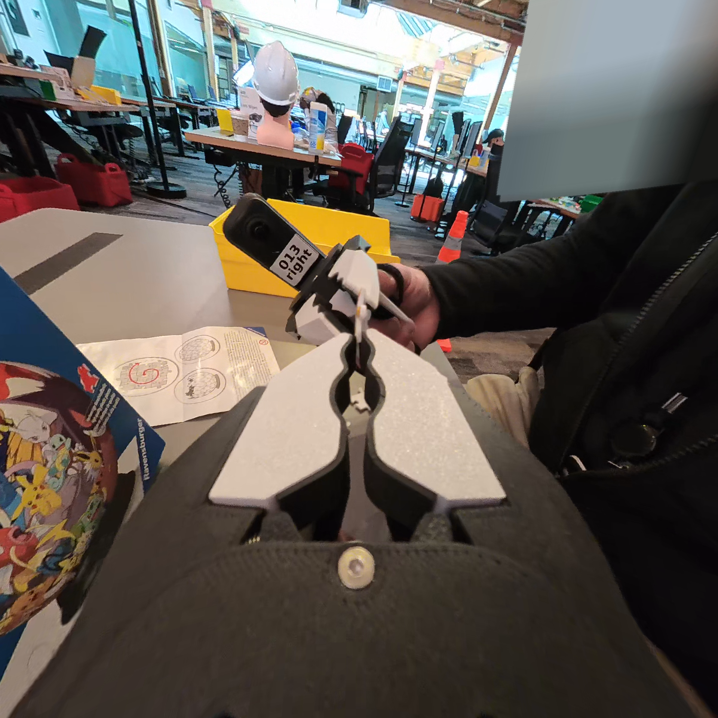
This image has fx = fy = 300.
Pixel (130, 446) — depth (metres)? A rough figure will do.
It's roughly 0.22 m from the lens.

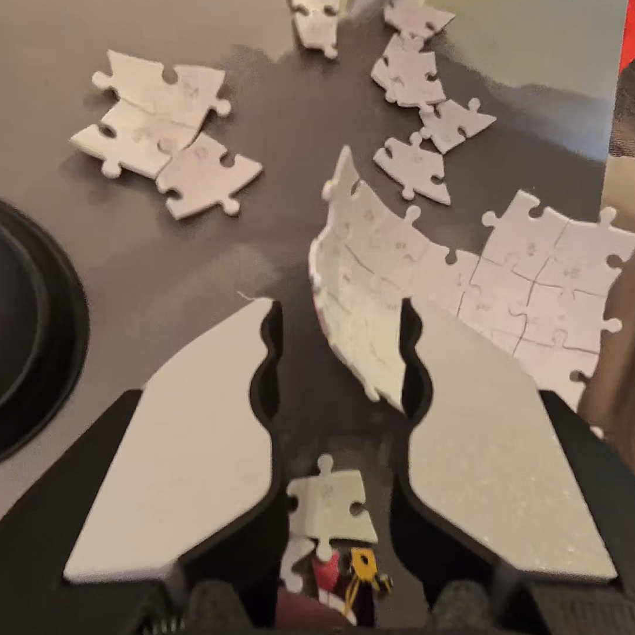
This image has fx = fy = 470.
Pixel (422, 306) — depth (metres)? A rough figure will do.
It's roughly 0.12 m from the lens.

